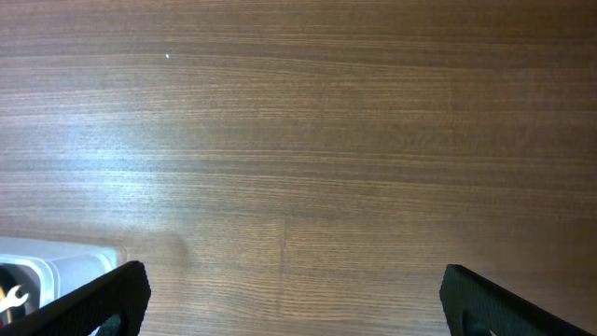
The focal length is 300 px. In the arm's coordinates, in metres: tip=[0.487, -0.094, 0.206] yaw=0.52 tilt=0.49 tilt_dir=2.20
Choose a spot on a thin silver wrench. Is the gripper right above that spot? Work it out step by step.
Thin silver wrench: at (17, 301)
Where the gripper would land: (308, 214)
Error right in the image: about -0.302 m
Error up in the image: about -0.095 m
Image right, in the arm's axes = (cos(yaw), sin(yaw)) = (cos(0.52), sin(0.52)) = (0.868, 0.497)
Image up, in the arm's axes = (-sin(yaw), cos(yaw)) = (-0.497, 0.868)
Move = error right * image right + error up * image up = -0.302 * (0.868, 0.497) + (-0.095) * (-0.497, 0.868) = (-0.215, -0.233) m
Target = tip + move = (0.487, -0.094) + (-0.215, -0.233) = (0.272, -0.327) m
Length of the move = sqrt((-0.215)^2 + (-0.233)^2) = 0.317 m
Lined up (within 0.02 m)? 0.317 >= 0.02, so no
